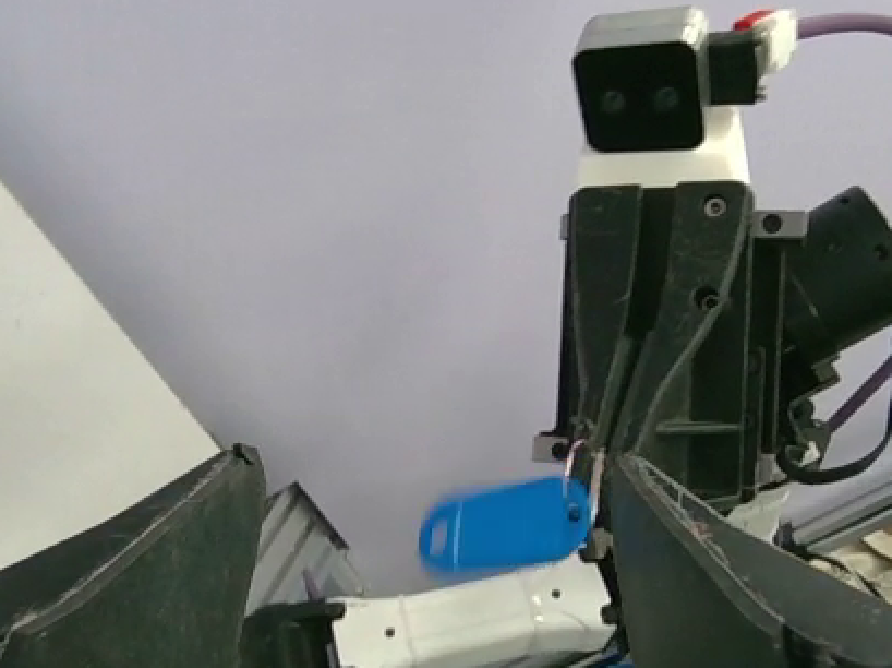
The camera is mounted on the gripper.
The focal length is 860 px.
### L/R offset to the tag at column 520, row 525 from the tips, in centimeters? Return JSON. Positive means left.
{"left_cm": -1.9}

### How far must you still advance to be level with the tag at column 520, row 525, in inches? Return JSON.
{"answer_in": 0.8}

